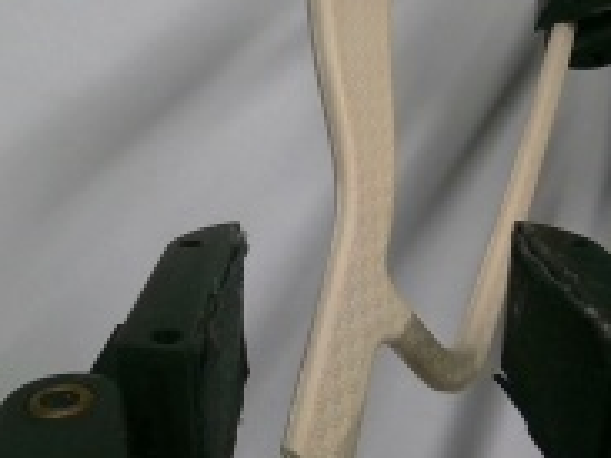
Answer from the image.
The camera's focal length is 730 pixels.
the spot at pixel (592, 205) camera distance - 24.8 cm
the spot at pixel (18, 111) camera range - 19.5 cm
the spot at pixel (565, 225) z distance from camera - 23.9 cm
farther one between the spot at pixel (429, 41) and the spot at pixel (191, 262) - the spot at pixel (429, 41)
